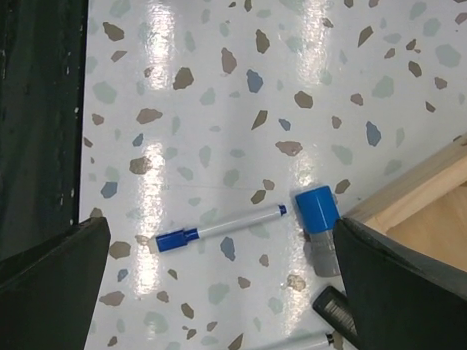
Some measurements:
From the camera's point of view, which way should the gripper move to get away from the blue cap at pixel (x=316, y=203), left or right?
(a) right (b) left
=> (b)
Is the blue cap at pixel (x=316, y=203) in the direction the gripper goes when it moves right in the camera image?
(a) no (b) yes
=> (b)
